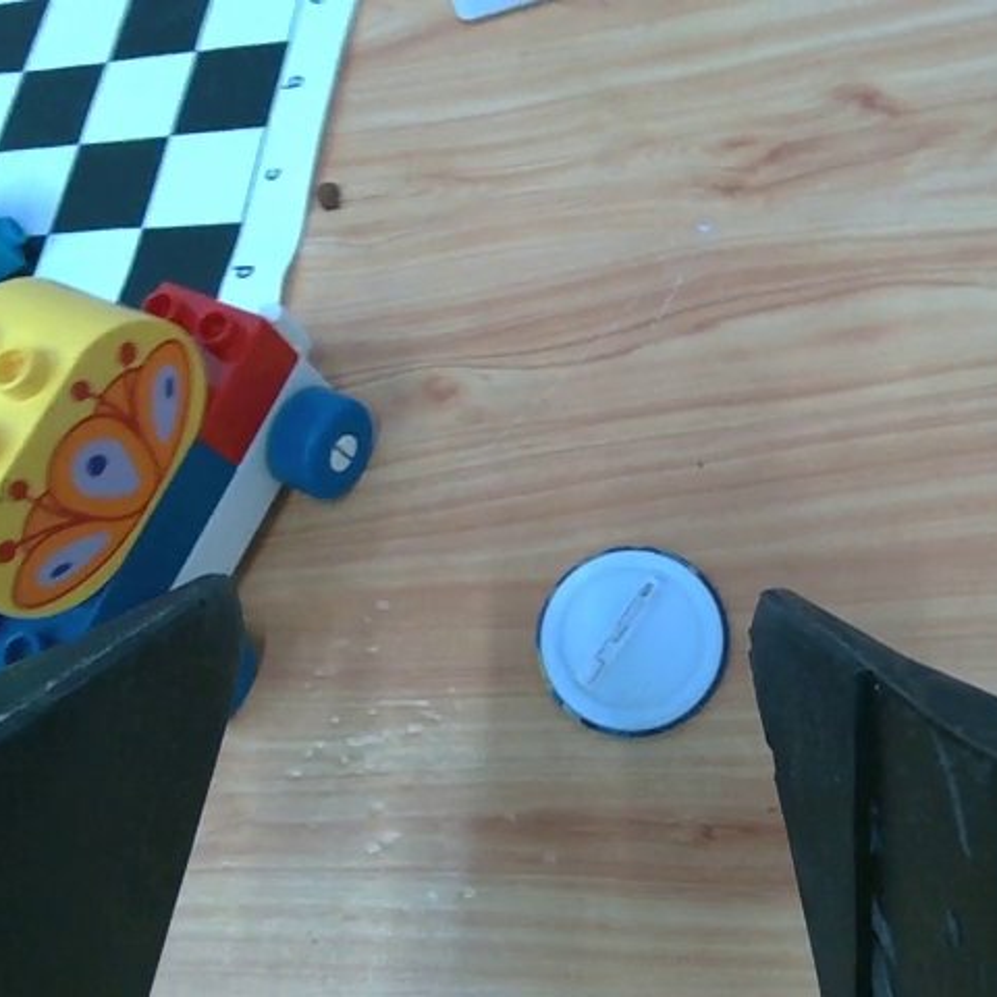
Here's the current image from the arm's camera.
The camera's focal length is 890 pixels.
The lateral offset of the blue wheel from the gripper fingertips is 4 centimeters left.
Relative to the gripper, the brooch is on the right.
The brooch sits 20 centimeters from the camera.
